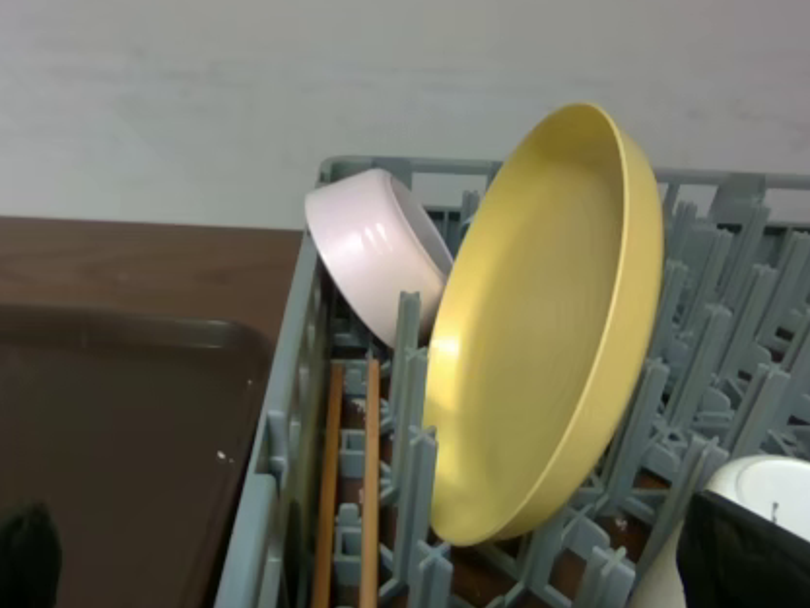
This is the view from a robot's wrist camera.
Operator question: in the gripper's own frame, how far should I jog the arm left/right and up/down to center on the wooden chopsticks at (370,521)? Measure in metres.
The sideways and vertical offset from the gripper's axis to the wooden chopsticks at (370,521) is 0.006 m to the right and 0.131 m down.

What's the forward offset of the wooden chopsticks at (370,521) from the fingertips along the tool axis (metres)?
Looks like 0.152 m.

